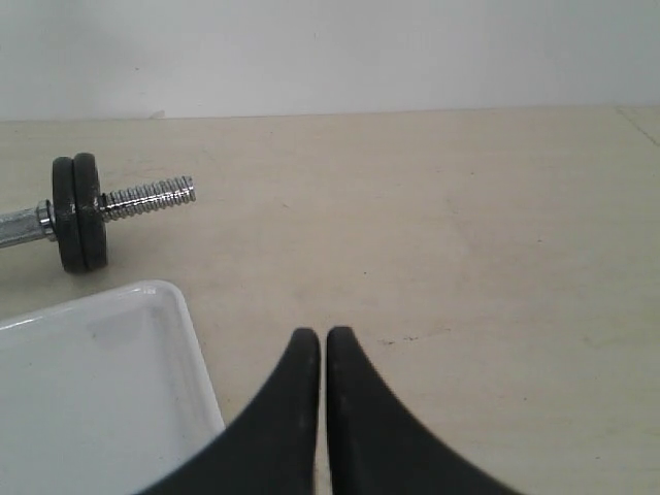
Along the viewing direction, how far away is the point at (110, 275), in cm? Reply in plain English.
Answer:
The point at (110, 275) appears at a camera distance of 42 centimetres.
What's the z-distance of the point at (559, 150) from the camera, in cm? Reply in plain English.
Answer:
The depth of the point at (559, 150) is 57 centimetres.
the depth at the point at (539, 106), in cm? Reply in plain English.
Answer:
The point at (539, 106) has a depth from the camera of 67 centimetres.
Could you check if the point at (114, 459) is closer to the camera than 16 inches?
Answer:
Yep
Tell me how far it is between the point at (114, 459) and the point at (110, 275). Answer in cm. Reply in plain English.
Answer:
A string stretched from the point at (114, 459) to the point at (110, 275) would measure 17 centimetres.
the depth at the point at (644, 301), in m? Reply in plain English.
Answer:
Relative to the camera, the point at (644, 301) sits at a depth of 0.38 metres.
